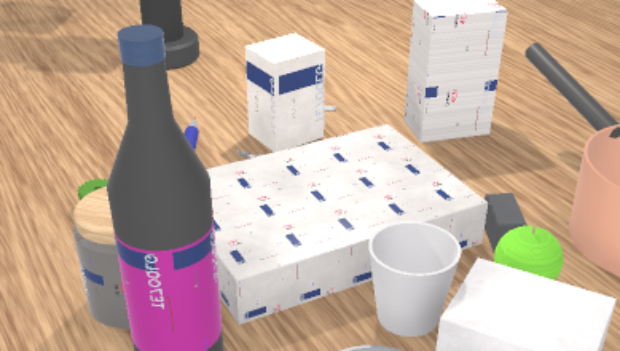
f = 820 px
Camera-to-bottle located at [164, 230] range? Use centimeters.
Answer:
around 59 centimeters
please estimate depth for the box located at [523, 335]
Use centimeters.
Answer:
around 65 centimeters
how far away is the cup located at [412, 294] from the camera in this shot
Use centimeters.
Answer:
around 70 centimeters
Between pixel [180, 259] and pixel [223, 150], which is nearer the lens?
Answer:
pixel [180, 259]
